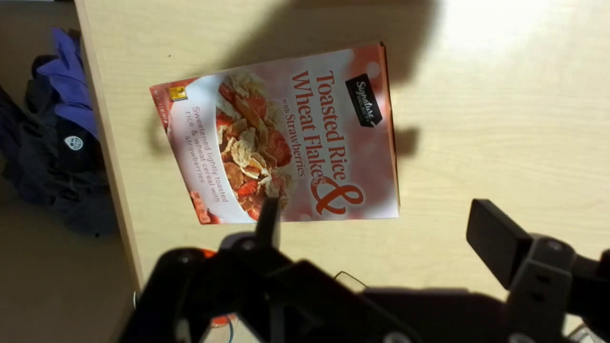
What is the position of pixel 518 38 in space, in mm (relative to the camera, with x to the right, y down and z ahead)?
(207, -132, 346)

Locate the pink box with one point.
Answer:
(285,143)

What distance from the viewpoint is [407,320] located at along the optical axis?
85mm

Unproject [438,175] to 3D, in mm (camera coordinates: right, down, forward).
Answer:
(158, 3, 425)

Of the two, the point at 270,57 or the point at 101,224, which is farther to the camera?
the point at 101,224

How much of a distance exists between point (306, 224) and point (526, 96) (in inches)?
12.10

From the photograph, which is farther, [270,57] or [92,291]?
[92,291]

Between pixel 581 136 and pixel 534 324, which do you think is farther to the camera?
pixel 581 136

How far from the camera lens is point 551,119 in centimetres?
36.9

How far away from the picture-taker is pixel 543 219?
416mm

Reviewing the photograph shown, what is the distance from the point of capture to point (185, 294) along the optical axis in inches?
3.61

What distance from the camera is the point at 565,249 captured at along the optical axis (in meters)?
0.114

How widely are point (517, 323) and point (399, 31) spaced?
1.145 ft

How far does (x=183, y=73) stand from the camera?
447mm

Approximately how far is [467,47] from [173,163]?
410 millimetres

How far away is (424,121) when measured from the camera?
401 millimetres

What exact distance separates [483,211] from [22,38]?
112.2cm

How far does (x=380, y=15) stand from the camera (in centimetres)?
36.6
